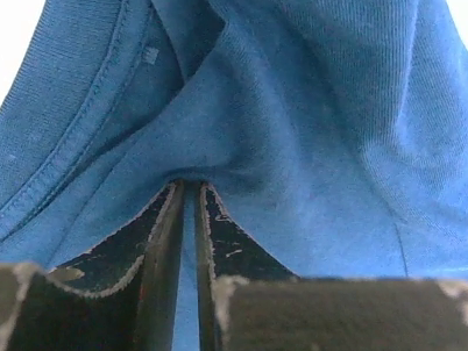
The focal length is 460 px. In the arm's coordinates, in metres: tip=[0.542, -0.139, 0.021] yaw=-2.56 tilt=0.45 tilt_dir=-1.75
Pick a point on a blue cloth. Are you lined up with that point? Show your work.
Blue cloth: at (247, 34)
Where the gripper would land: (185, 186)
Gap right in the picture ≈ 0.017 m
Gap up in the picture ≈ 0.051 m
Picture right, in the arm's axes = (cos(yaw), sin(yaw)) = (cos(-2.56), sin(-2.56)) = (-0.836, -0.549)
Picture up, in the arm's axes = (-sin(yaw), cos(yaw)) = (0.549, -0.836)
Move = gap right × picture right + gap up × picture up = 0.017 × (-0.836, -0.549) + 0.051 × (0.549, -0.836) = (0.014, -0.052) m
New position = tip + move = (0.542, -0.139) + (0.014, -0.052) = (0.556, -0.191) m
Distance to move = √(0.014² + (-0.052)²) = 0.054 m
Lined up (within 0.02 m)? 0.054 ≥ 0.02, so no
